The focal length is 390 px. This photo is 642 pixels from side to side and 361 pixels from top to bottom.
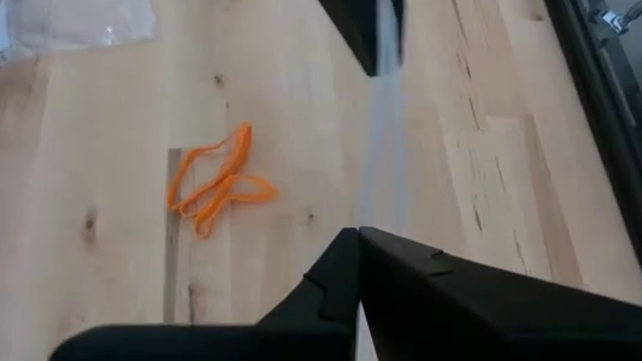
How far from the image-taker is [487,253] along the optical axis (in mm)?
294

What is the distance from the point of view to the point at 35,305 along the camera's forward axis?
24.6 centimetres

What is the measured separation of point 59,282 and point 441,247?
263 mm

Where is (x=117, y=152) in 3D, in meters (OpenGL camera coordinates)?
(-0.149, 0.021, -0.285)

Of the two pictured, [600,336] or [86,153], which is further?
[86,153]

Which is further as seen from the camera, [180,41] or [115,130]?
[180,41]

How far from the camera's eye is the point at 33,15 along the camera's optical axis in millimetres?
313

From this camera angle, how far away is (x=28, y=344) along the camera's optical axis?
239 mm

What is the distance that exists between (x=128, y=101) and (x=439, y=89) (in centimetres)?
25.5

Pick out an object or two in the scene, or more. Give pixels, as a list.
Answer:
- orange bands (217, 179)

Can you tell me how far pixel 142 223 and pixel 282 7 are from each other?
0.218 meters

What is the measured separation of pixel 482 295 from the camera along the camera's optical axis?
2.00 inches

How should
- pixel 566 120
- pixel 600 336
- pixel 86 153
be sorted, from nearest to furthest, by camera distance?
pixel 600 336 < pixel 86 153 < pixel 566 120

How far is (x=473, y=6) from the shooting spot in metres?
0.375

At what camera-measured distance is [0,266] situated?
251 millimetres

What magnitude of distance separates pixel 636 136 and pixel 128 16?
1.441 feet

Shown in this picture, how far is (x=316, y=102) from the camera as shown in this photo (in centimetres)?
31.9

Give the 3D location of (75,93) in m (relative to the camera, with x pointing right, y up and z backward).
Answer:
(-0.188, 0.067, -0.296)
